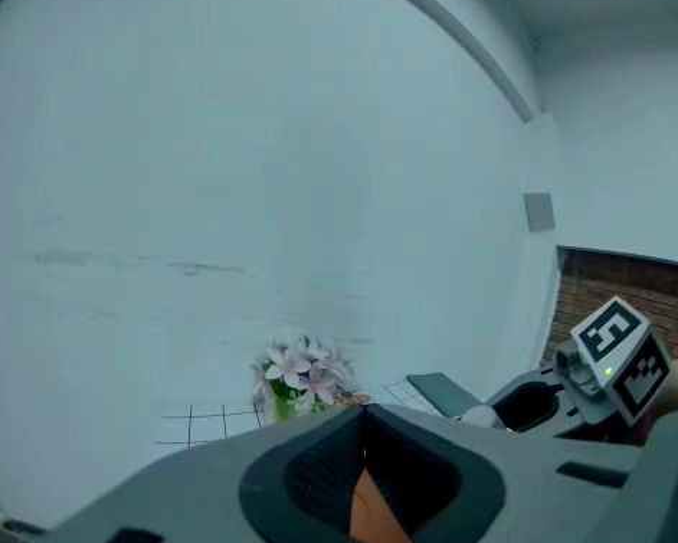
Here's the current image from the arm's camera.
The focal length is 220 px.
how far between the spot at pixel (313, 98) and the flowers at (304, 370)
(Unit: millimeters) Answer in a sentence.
In the real scene, the spot at pixel (313, 98) and the flowers at (304, 370) are separated by 543 millimeters, point to point.
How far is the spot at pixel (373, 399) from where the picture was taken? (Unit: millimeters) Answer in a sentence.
From where the picture was taken, the spot at pixel (373, 399) is about 494 millimeters away.
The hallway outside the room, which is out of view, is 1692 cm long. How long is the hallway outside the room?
1692 cm
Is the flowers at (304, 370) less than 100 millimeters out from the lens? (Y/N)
N
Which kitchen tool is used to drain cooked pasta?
A colander
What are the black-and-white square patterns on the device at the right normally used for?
Tracking position by camera
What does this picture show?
A wide-angle view past grey gripper jaws toward pale pink and white flowers on a white surface with a dark grid, against a scuffed pale wall, with a second device carrying black-and-white square markers on the right.
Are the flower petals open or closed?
Open
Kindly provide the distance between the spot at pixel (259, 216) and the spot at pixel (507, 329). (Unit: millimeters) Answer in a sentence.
The spot at pixel (259, 216) and the spot at pixel (507, 329) are 1249 millimeters apart.
